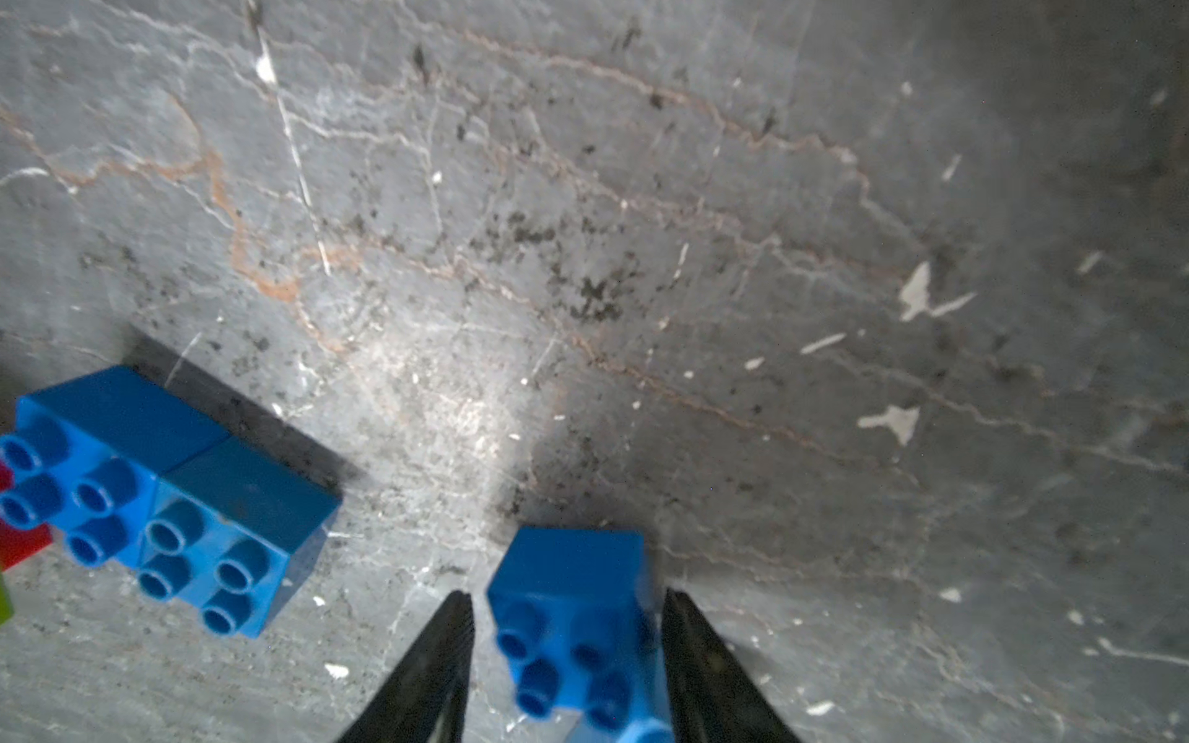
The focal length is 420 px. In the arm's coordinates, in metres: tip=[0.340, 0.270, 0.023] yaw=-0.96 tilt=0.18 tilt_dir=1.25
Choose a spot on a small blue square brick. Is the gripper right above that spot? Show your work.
Small blue square brick: at (573, 579)
Going straight down, the gripper lands at: (577, 610)
Gap right in the image ≈ 0.000 m
Gap up in the image ≈ 0.012 m
Image right, in the arm's axes = (cos(yaw), sin(yaw)) = (cos(-0.96), sin(-0.96)) = (0.574, -0.819)
Image up, in the arm's axes = (-sin(yaw), cos(yaw)) = (0.819, 0.574)
Move = gap right × image right + gap up × image up = 0.000 × (0.574, -0.819) + 0.012 × (0.819, 0.574) = (0.010, 0.007) m
New position = tip + move = (0.340, 0.270) + (0.010, 0.007) = (0.350, 0.277) m
Length of the move = √(0.010² + 0.007²) = 0.012 m
Lined up (within 0.02 m)? 0.012 < 0.02, so yes
